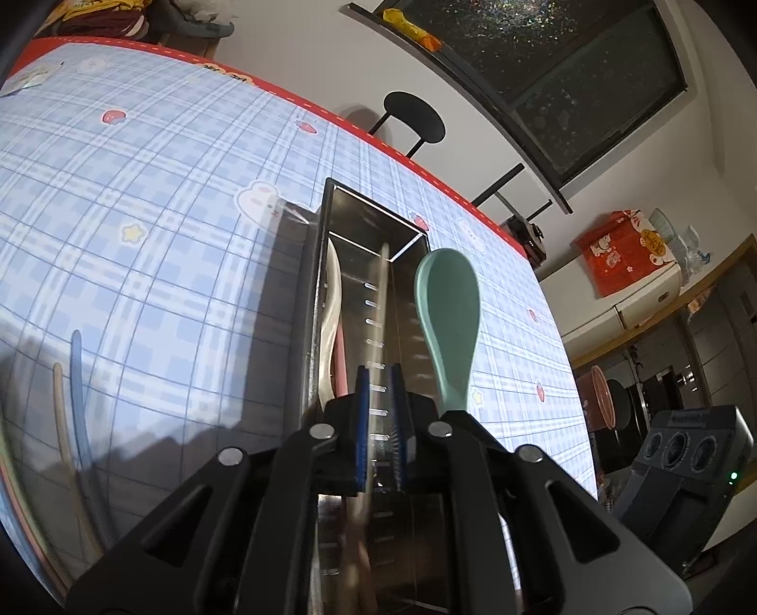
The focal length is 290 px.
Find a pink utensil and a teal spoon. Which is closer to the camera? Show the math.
Pink utensil: at (338, 360), depth ≈ 16.5 cm
Teal spoon: at (447, 322), depth ≈ 14.5 cm
Depths: 14.5 < 16.5
Closer to the camera: teal spoon
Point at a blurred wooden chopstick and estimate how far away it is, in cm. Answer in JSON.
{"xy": [381, 303], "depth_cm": 22.2}
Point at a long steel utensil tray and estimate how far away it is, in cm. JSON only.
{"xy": [318, 265], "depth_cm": 14.4}
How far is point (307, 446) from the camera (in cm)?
7.0
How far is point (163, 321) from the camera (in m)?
0.115
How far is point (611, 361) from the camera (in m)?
2.212
